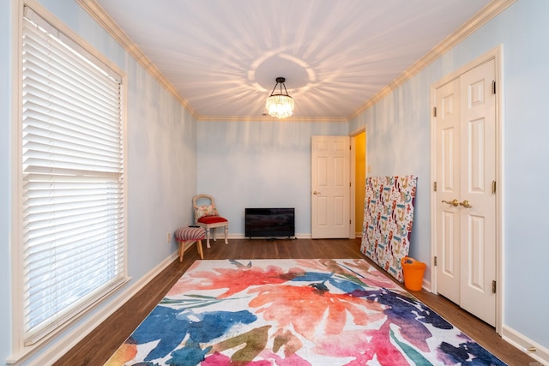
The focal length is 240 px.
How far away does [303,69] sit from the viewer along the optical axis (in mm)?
2955

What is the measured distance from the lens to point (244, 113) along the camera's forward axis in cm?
477

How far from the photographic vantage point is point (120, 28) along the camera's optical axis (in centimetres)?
219

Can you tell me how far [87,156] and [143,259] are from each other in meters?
1.36

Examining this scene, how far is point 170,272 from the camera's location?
3.13 m

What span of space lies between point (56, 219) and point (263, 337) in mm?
1661

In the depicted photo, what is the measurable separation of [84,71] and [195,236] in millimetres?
2368

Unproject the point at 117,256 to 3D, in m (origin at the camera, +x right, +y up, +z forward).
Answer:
(-1.48, -0.70, 2.27)

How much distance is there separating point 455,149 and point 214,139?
4.15m

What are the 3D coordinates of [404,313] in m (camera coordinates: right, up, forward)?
(1.15, -1.15, 2.13)

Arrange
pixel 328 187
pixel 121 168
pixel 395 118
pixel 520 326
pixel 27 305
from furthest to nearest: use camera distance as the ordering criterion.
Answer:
pixel 328 187
pixel 395 118
pixel 121 168
pixel 520 326
pixel 27 305

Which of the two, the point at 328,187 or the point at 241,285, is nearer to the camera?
the point at 241,285

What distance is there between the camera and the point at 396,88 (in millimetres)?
3297

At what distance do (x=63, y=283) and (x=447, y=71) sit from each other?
3730 mm

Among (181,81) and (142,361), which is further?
(181,81)

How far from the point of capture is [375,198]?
3.73 m

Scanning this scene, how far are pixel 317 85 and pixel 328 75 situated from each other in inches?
12.9

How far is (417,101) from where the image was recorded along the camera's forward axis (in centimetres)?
286

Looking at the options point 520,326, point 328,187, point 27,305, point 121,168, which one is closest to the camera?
point 27,305

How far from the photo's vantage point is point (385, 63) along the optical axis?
9.14 feet

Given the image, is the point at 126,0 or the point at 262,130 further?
the point at 262,130

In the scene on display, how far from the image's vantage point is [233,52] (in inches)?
102

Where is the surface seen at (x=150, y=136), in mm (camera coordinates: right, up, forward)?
(-1519, 568, 2943)
